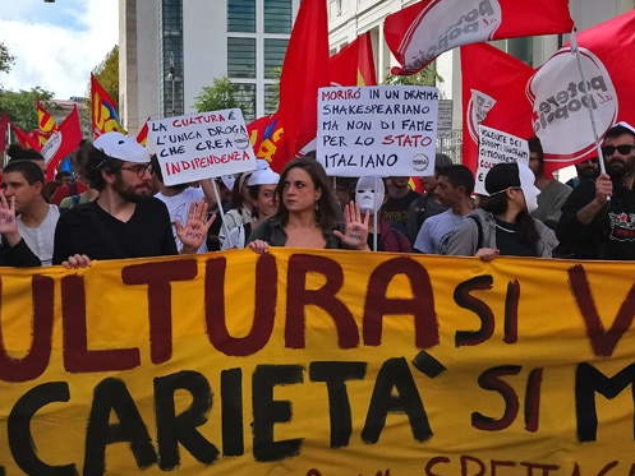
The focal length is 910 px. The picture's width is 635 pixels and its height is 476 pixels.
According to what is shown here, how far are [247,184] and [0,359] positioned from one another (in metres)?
3.07

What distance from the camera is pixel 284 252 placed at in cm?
392

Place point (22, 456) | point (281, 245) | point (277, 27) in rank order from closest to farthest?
1. point (22, 456)
2. point (281, 245)
3. point (277, 27)

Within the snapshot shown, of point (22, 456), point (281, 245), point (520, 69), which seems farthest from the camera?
point (520, 69)

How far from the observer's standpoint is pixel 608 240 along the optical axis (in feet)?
17.1

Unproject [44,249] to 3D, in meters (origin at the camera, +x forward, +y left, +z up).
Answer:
(5.16, 1.58, -0.07)

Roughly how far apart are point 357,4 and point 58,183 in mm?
22645

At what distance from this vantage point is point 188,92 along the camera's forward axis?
224 feet

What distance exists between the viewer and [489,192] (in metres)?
5.13

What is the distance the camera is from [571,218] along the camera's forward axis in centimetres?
538

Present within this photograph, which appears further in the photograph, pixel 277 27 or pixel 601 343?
pixel 277 27

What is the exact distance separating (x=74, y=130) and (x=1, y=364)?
9.94 m

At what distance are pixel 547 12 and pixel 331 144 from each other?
1898mm

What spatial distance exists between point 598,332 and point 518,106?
194 inches

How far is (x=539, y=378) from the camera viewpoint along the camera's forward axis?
155 inches

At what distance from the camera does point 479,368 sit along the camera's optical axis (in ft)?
12.8

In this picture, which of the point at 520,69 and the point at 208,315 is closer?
the point at 208,315

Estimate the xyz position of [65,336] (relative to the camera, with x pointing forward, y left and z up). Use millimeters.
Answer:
(3677, 1029, -401)

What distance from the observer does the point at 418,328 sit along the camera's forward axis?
391 centimetres

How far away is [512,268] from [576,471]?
884 millimetres

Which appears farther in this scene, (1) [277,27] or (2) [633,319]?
(1) [277,27]

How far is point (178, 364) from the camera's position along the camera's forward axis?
12.3 feet

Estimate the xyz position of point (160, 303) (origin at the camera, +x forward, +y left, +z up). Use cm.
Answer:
(377, 66, -27)
